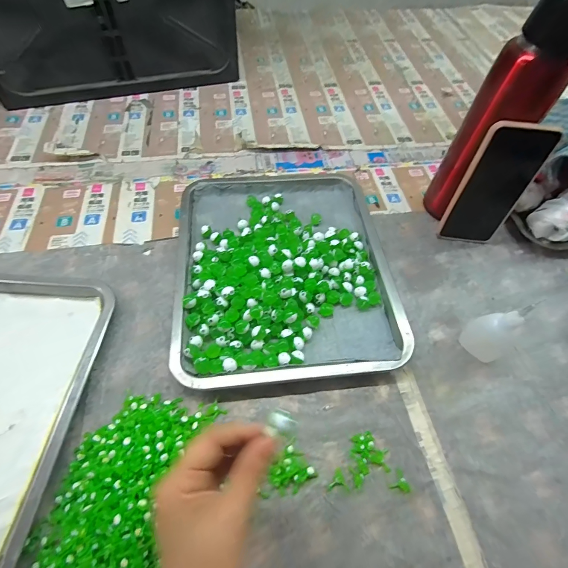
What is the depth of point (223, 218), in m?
0.409
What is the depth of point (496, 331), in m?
0.330
